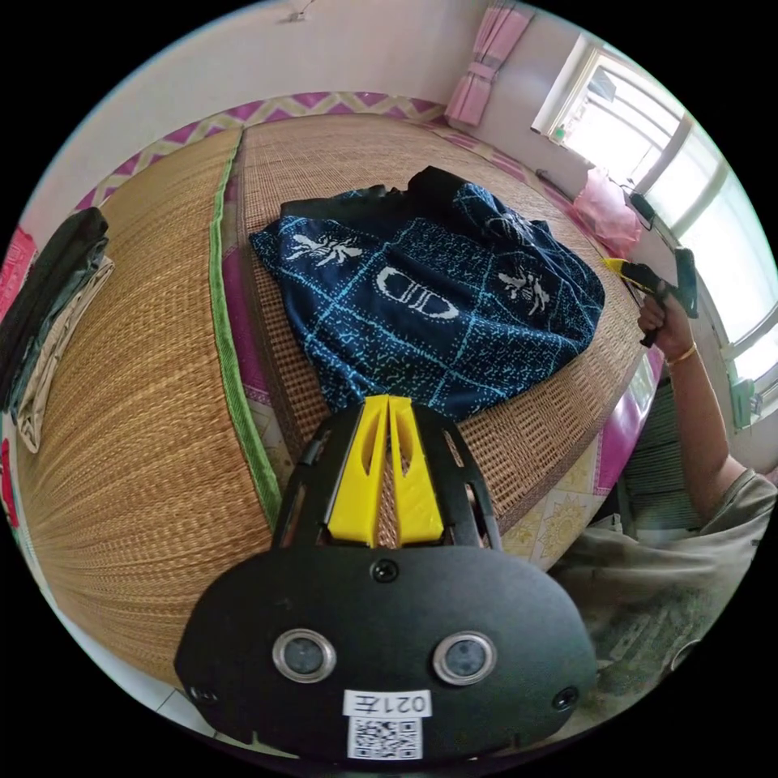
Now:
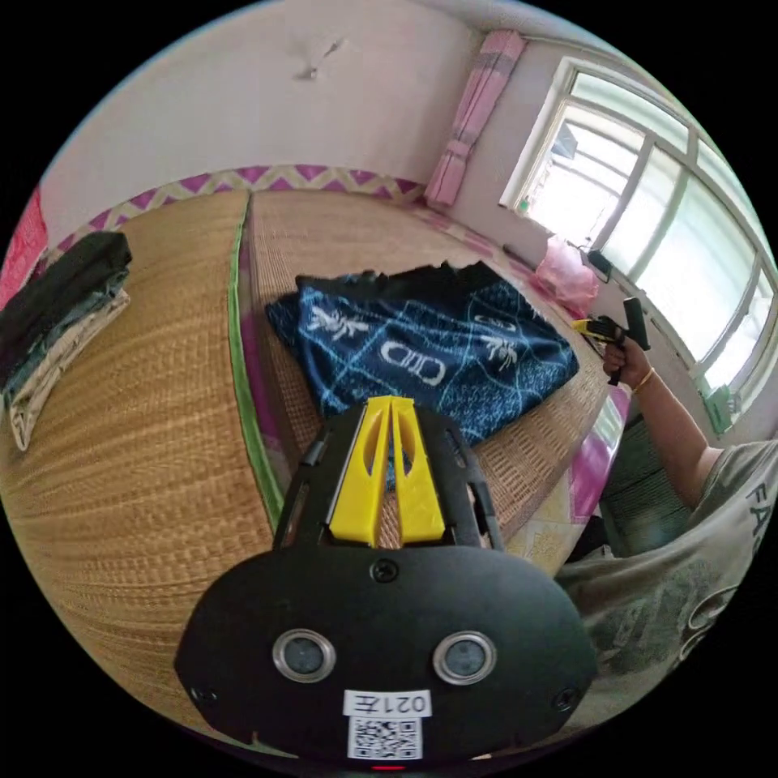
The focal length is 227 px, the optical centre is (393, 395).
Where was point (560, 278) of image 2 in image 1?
[600, 214]
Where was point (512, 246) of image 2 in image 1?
[547, 173]
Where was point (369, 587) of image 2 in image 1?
on the gripper
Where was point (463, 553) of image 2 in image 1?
on the gripper
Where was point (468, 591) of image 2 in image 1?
on the gripper
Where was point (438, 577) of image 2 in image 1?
on the gripper
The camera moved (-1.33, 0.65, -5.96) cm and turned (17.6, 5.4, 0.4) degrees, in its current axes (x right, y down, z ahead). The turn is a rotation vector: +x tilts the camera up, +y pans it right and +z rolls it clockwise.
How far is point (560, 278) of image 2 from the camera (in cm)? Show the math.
Same point in image 1: (600, 214)
Lens distortion: too large to triangulate
Estimated depth ≈ 93.0 cm
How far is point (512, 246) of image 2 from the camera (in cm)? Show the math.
Same point in image 1: (547, 173)
Lens distortion: too large to triangulate
Estimated depth ≈ 142.4 cm
